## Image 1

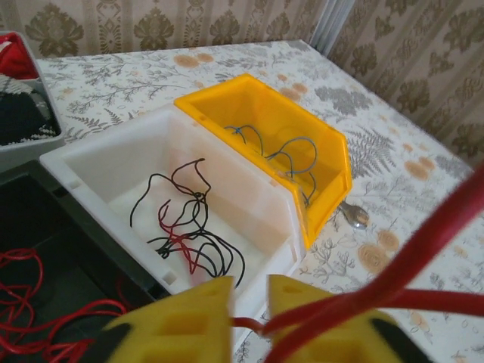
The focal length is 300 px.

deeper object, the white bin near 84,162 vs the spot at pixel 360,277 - The spot at pixel 360,277.
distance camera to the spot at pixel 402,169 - 0.453 meters.
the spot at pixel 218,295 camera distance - 0.077 meters.
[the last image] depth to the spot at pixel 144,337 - 0.060 meters.
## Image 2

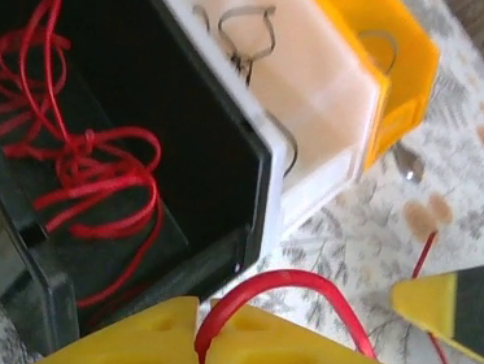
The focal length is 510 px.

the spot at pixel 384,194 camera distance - 0.417 meters.
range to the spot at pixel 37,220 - 0.154 meters.
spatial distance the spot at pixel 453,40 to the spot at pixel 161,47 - 0.543 meters.
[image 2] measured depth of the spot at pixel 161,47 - 0.237 meters.
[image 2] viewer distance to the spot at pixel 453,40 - 0.666 meters.
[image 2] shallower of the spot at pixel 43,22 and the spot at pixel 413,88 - The spot at pixel 43,22.
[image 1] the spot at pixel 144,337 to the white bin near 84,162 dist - 0.187 meters.
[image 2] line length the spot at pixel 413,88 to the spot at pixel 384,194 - 0.089 meters.
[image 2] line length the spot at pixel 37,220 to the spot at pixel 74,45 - 0.155 meters.
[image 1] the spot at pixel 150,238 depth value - 0.260 meters.
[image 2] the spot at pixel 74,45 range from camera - 0.276 meters.
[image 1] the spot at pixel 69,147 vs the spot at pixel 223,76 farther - The spot at pixel 223,76.
